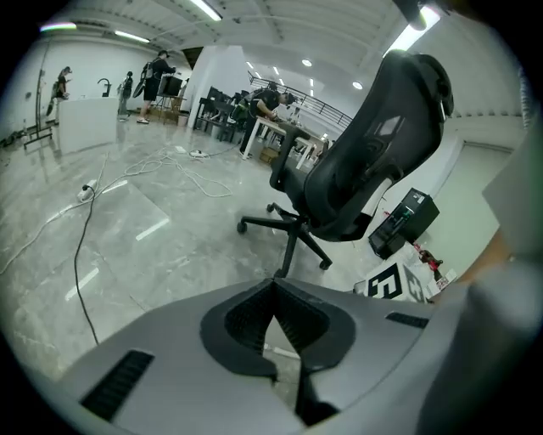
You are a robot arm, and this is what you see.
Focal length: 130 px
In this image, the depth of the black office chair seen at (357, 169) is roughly 0.364 m.
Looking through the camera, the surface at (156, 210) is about 0.601 m away.
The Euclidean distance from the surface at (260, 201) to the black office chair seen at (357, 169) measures 0.927 m.
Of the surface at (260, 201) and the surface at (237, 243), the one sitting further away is the surface at (260, 201).
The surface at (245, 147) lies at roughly 2.277 m from the camera.
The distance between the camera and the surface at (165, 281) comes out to 0.382 m.
